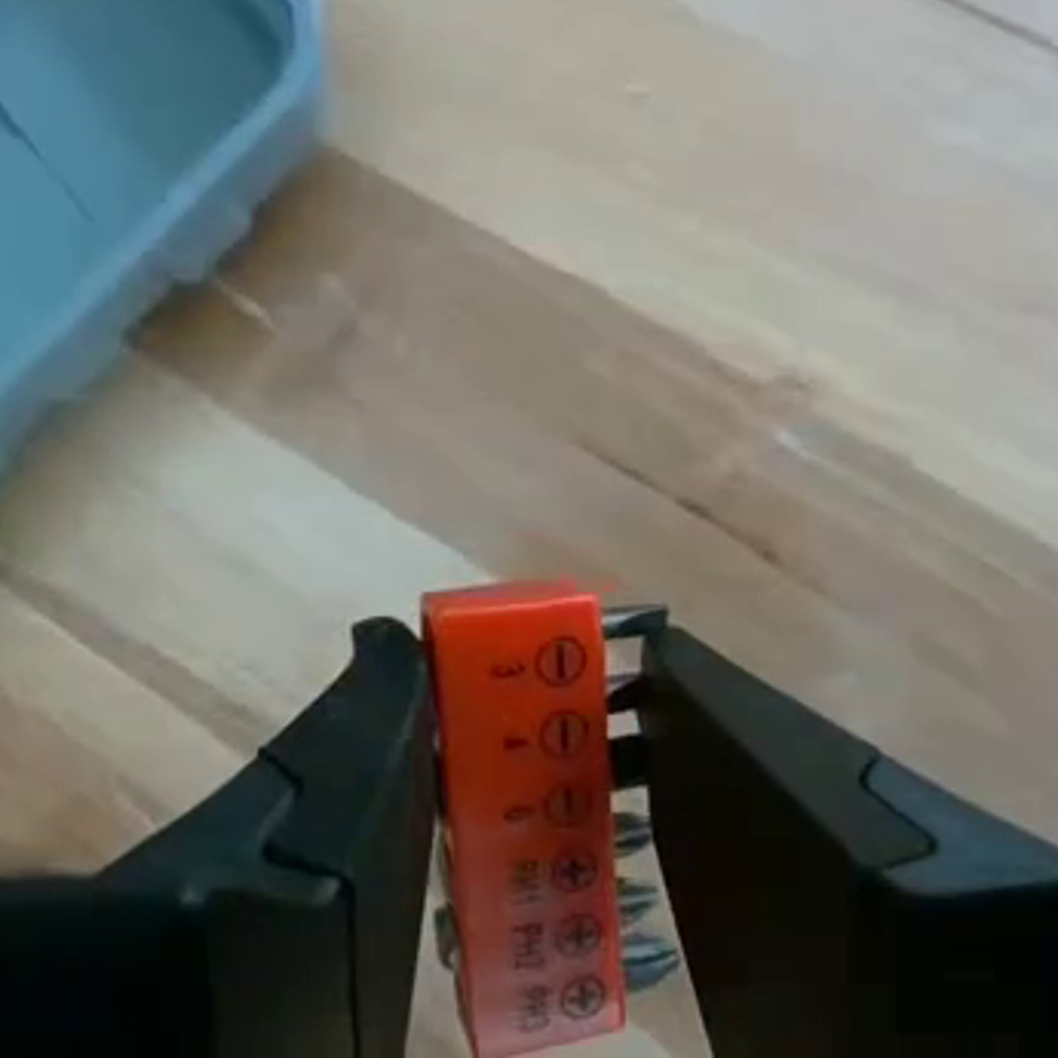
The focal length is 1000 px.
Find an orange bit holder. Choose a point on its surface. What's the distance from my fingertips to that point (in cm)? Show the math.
Where the fingertips would meet: at (549, 679), depth ≈ 10.9 cm
Orange bit holder: at (510, 633), depth ≈ 9.7 cm
Ahead = object depth - fingertip depth = 9.7 - 10.9 = -1.2 cm
Right of the fingertips ≈ -0.5 cm
Down from the fingertips ≈ -0.7 cm
Distance = √(ahead² + right² + down²) = √((-1.2)² + (-0.5)² + (-0.7)²) = 1.5 cm
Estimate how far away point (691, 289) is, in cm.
14.8
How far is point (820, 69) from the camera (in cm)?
14.7
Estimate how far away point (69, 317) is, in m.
0.148
